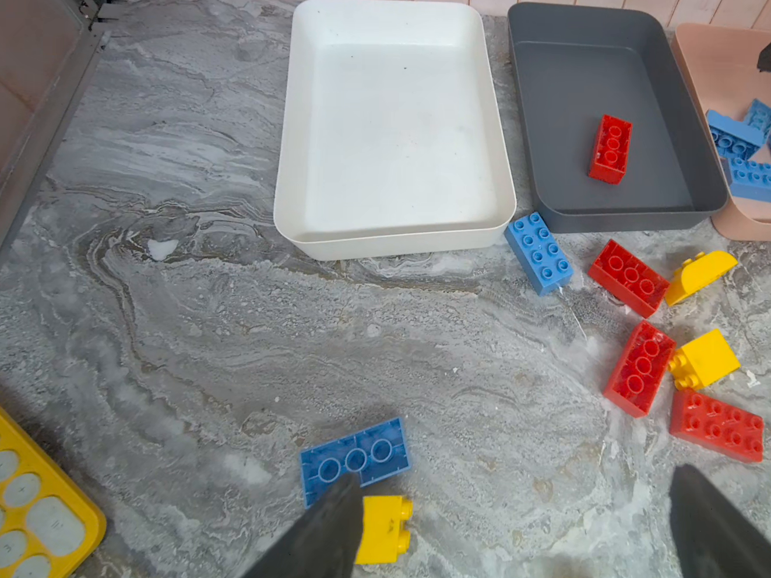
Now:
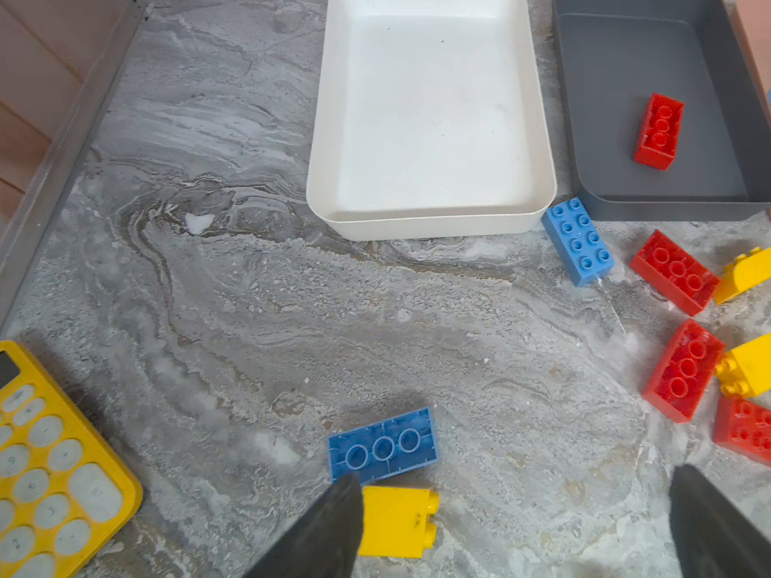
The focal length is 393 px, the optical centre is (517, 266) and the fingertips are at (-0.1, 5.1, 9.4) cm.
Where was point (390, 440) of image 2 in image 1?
[362, 452]
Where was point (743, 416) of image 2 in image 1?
[695, 408]
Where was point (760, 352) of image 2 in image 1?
[707, 347]
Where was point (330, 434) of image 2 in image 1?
[301, 450]
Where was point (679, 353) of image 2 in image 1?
[635, 352]
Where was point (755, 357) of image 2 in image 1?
[703, 352]
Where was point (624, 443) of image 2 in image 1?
[588, 440]
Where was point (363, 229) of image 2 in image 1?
[331, 248]
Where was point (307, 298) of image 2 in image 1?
[276, 319]
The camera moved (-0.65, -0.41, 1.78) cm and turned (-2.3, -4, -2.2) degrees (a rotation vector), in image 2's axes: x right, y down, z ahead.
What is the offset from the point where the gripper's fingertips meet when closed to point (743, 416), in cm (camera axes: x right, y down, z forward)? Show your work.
In image 1: (695, 408)
Lens distortion: small
Corrected for the turn = (695, 408) rotated by (2.3, 4, 2.2) degrees = (721, 402)
Parallax in x = 721 - 743 = -22 px
Pixels from centre = 721 - 517 = 204 px
Depth = (focal length * move right - pixels from centre * move ahead) / parallax = (393 * (-0.65) - 204 * 1.78) / (-22) = (-255.45 - 363.12) / (-22) = -618.57 / (-22) = 28.1 cm
Right of the camera ≈ 16.3 cm
Down from the camera ≈ 10.0 cm
Offset = (right, down, depth) - fingertips = (16.3, 10.0, 28.1) - (-0.1, 5.1, 9.4) = (16.4, 4.9, 18.7) cm
Between the fingers? no
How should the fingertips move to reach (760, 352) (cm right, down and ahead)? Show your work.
In image 1: (707, 347)
Lens distortion: small
Corrected for the turn = (707, 347) rotated by (2.3, 4, 2.2) degrees = (737, 341)
Parallax in x = 737 - 760 = -23 px
Pixels from centre = 737 - 517 = 220 px
Depth = (focal length * move right - pixels from centre * move ahead) / parallax = (393 * (-0.65) - 220 * 1.78) / (-23) = (-255.45 - 391.6) / (-23) = -647.05 / (-23) = 28.1 cm
Right of the camera ≈ 17.5 cm
Down from the camera ≈ 5.7 cm
Offset = (right, down, depth) - fingertips = (17.5, 5.7, 28.1) - (-0.1, 5.1, 9.4) = (17.6, 0.6, 18.7) cm
Between the fingers? no
